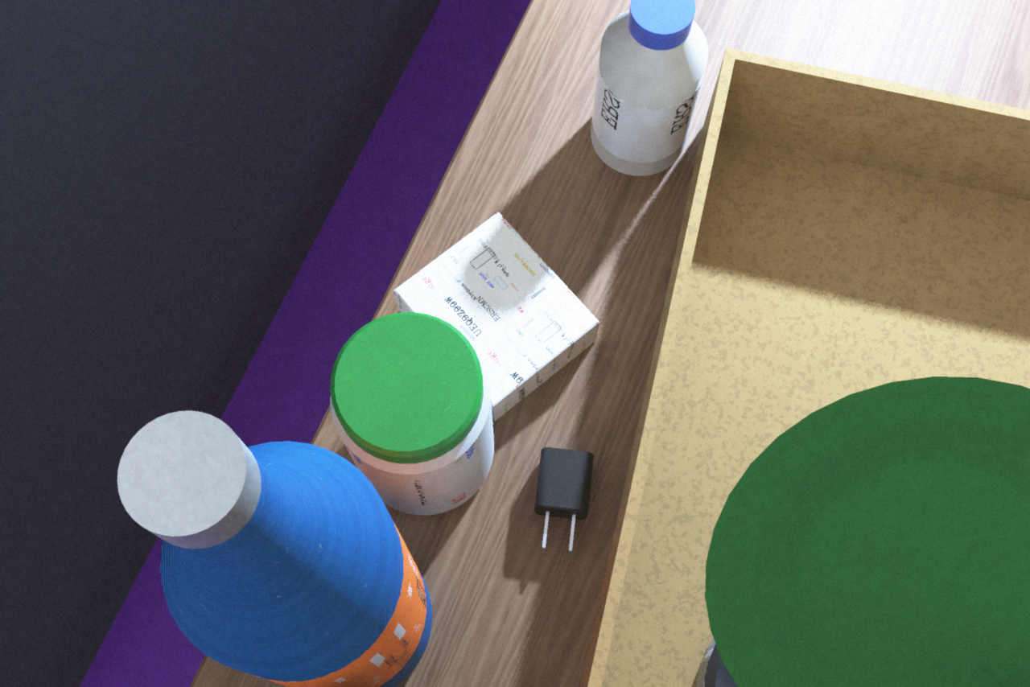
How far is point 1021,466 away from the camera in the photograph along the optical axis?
45.5cm

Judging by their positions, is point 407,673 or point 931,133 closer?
point 407,673

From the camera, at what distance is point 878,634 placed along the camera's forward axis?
0.489 m

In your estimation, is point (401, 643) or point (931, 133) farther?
point (931, 133)

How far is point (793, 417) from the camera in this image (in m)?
0.586

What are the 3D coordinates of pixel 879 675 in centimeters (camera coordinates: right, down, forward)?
(15.5, 14.1, 49.5)

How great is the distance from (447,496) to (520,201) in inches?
6.96

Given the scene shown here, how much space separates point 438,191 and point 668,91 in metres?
0.142

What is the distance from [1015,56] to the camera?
25.97 inches

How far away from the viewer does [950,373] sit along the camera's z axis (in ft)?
1.946

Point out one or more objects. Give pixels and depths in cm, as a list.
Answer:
- bottle [648, 85]: 55.5 cm
- plug [563, 486]: 55.5 cm

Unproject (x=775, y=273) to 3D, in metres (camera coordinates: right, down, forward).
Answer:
(0.137, -0.037, 0.612)

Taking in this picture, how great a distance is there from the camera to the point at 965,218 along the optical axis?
0.622m

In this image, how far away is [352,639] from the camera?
1.214 ft

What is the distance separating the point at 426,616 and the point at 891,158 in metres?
0.341

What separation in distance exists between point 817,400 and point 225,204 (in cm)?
74.4

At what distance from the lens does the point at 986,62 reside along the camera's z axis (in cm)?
65.9

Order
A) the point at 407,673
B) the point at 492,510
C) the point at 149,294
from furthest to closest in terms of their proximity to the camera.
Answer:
1. the point at 149,294
2. the point at 492,510
3. the point at 407,673
